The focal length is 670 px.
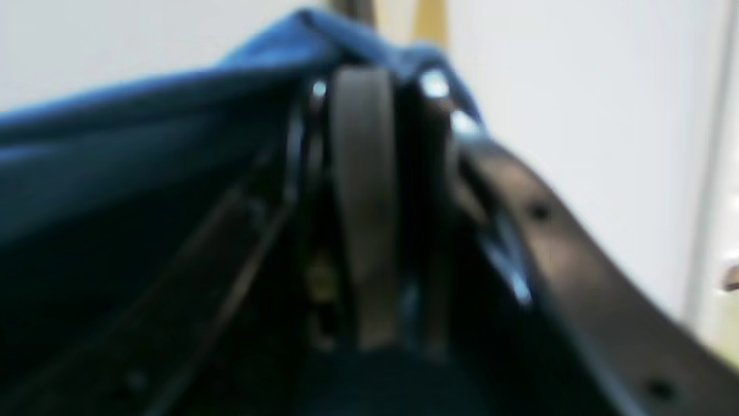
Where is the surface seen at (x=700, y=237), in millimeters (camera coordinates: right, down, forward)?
(166, 14, 329)

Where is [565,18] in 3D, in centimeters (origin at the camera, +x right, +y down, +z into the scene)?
(12.4, -12.0, 41.2)

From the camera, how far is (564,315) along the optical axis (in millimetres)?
66

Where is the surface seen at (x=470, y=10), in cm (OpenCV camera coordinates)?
(8.8, -17.2, 56.8)

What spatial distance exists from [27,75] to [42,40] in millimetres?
31

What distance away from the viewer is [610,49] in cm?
36.7

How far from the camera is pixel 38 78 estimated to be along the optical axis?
1.791ft

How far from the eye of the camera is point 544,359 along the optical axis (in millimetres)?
69

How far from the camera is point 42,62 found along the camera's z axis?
541 millimetres

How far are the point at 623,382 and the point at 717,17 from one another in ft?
0.907

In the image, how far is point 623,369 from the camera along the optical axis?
0.060 m

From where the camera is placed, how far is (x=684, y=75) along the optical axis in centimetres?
30.9

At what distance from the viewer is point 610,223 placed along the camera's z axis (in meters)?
0.405

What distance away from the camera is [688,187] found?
12.76 inches
